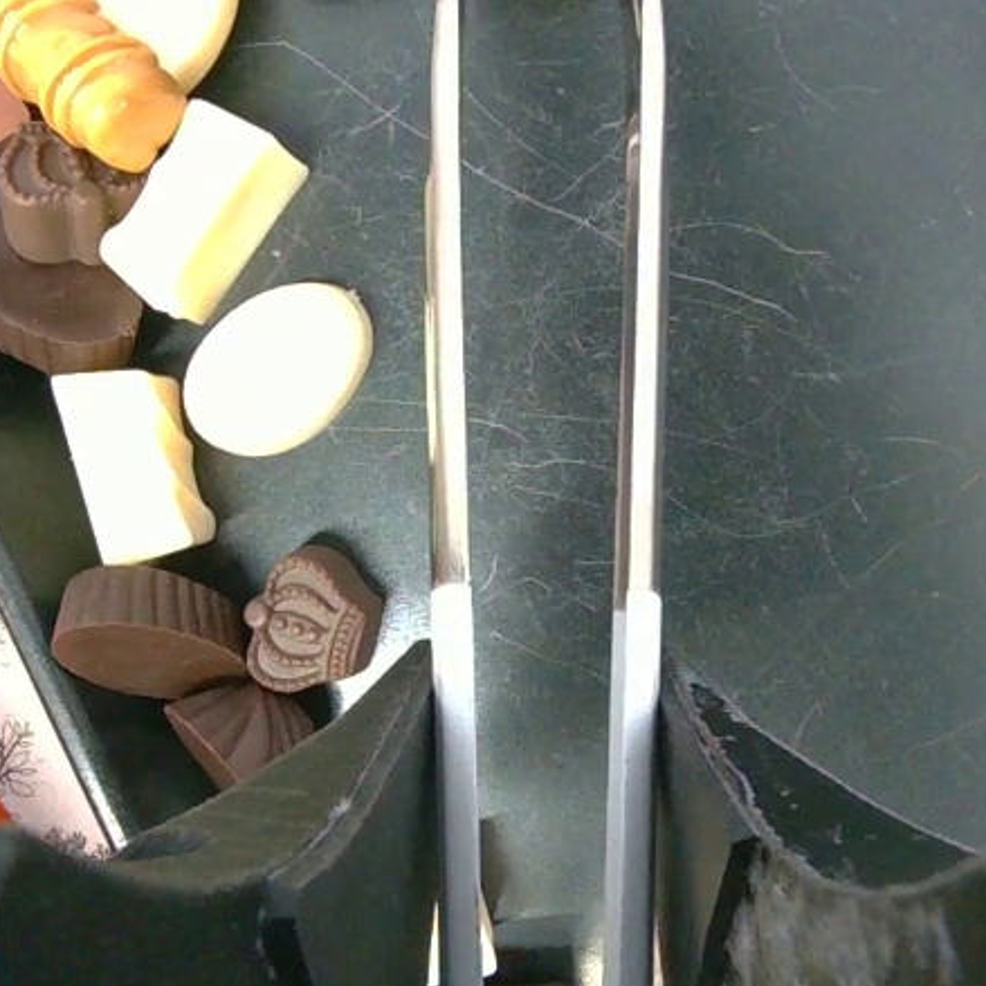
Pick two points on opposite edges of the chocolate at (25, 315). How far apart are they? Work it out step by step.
Actual size ≈ 1.8 cm
Opposite edges: (6, 354), (50, 265)
Size in pixels = √((50 - 6)² + (354 - 265)²) = 99 px
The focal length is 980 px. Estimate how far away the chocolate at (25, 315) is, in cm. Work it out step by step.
Depth = focal length · actual size / size in pixels = 980 · 1.8 / 99 = 17.8 cm
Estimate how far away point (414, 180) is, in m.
0.183
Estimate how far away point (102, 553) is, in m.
0.173
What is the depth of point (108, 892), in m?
0.042
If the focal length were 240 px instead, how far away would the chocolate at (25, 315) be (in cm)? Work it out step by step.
Depth = focal length · actual size / size in pixels = 240 · 1.8 / 99 = 4.4 cm
